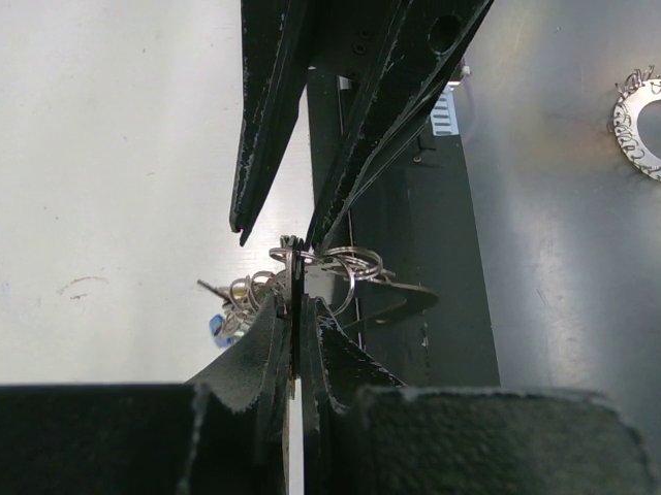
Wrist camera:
the surface at (x=447, y=133) camera distance: 49.5 centimeters.
the surface at (x=74, y=45) depth value: 48.4 centimeters.
the surface at (x=74, y=45) ↔ the surface at (x=201, y=199) distance: 23.9 centimeters.
depth at the surface at (x=459, y=135): 49.6 centimeters.
direct distance the surface at (x=269, y=58)–the surface at (x=72, y=373): 37.9 centimeters.
true distance the surface at (x=429, y=153) to the surface at (x=447, y=133): 3.3 centimeters.
